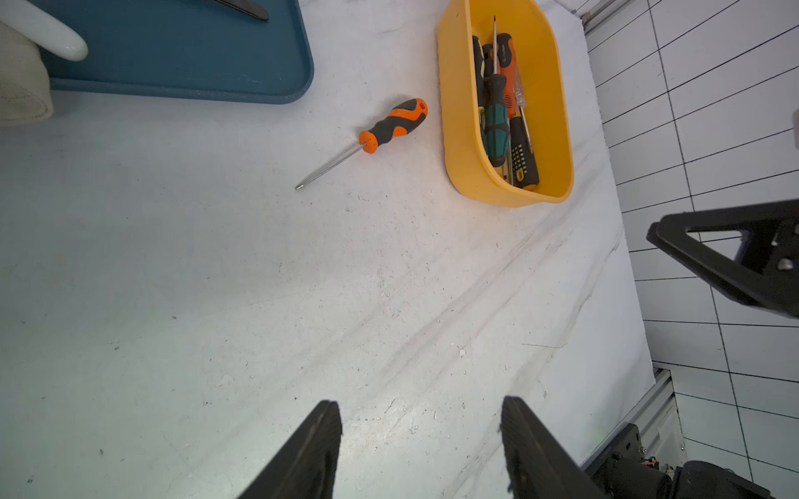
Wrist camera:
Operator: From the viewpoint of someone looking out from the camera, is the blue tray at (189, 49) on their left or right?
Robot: Left.
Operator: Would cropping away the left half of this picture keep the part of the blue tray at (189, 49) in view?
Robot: No.
